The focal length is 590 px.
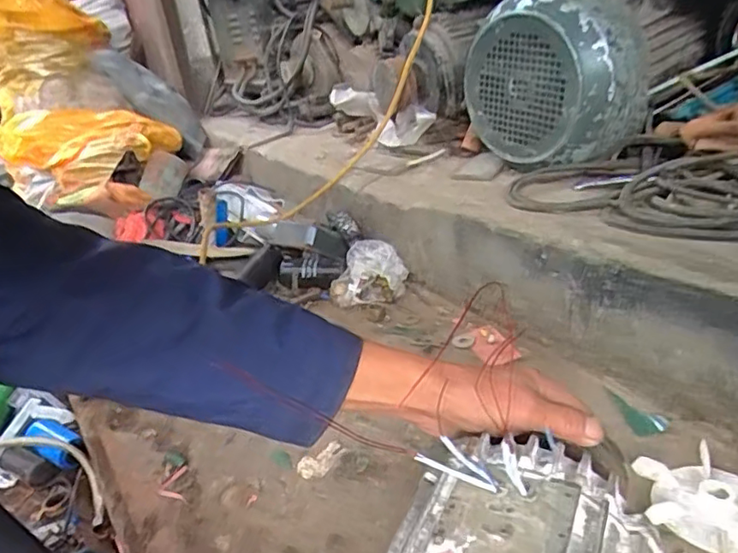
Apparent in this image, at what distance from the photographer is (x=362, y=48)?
1.473 m

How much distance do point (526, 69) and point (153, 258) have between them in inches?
26.06

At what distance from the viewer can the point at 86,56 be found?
5.913ft

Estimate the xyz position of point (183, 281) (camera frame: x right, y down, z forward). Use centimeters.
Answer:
(-11.7, 0.3, 37.2)

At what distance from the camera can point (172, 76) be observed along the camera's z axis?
1.971m

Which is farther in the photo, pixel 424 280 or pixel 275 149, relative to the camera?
pixel 275 149

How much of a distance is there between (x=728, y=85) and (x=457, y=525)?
0.633 meters

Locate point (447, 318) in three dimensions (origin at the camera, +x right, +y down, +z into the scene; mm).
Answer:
(120, 63, 897)

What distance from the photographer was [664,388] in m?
0.625

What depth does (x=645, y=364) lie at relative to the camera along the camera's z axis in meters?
0.637

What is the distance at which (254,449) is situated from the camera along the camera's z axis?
70.0 cm

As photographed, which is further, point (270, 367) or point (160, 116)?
point (160, 116)

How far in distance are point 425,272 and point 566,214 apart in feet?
0.944

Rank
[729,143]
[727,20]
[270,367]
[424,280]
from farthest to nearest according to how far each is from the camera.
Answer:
[424,280] → [727,20] → [729,143] → [270,367]

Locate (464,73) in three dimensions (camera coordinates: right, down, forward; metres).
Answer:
(0.163, -0.348, 1.005)

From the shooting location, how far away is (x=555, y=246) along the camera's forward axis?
27.23 inches

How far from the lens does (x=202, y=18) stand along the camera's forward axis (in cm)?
207.3

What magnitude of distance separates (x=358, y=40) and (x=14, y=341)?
1348mm

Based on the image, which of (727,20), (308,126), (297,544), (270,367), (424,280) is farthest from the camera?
(308,126)

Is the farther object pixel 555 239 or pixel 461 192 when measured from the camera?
pixel 461 192

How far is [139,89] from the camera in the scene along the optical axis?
1701 millimetres

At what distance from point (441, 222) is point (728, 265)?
15.78 inches

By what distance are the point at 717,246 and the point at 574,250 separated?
0.466ft
